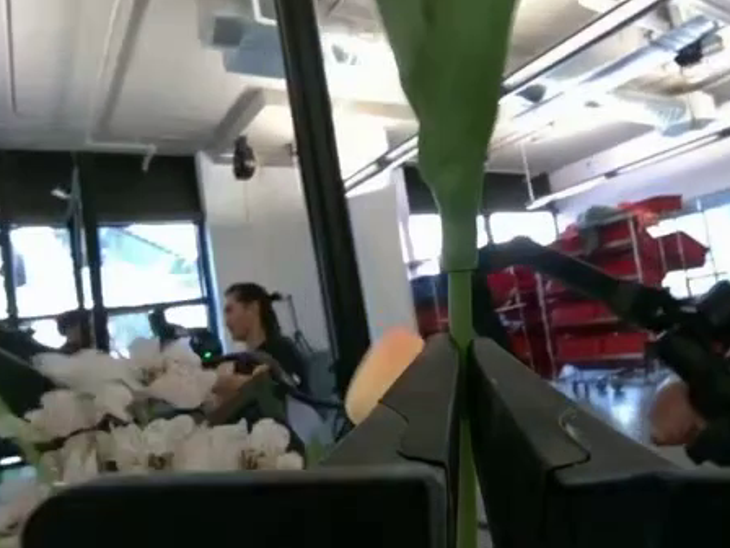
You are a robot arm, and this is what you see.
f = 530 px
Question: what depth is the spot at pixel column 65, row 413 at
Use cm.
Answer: About 36.4 cm.

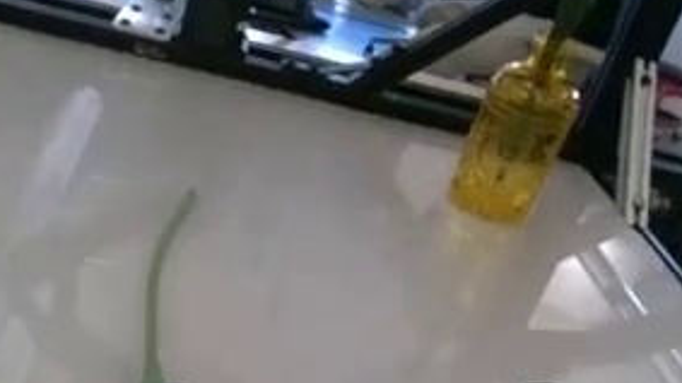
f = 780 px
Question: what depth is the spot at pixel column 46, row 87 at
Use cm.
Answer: About 57.7 cm.

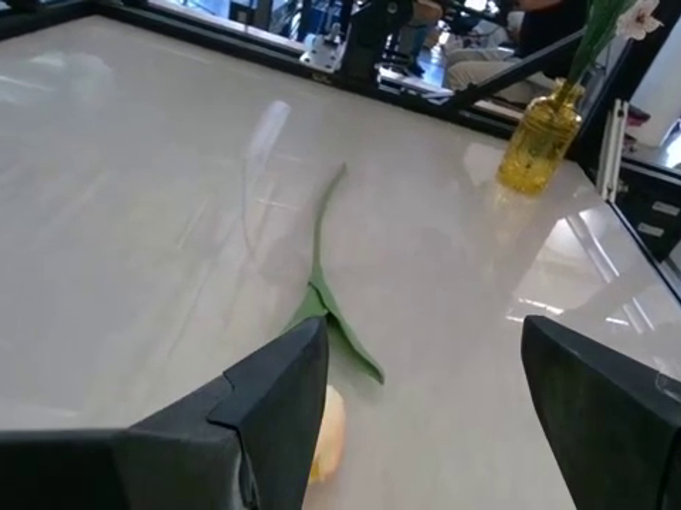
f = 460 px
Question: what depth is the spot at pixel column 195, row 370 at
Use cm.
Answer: About 25.6 cm.

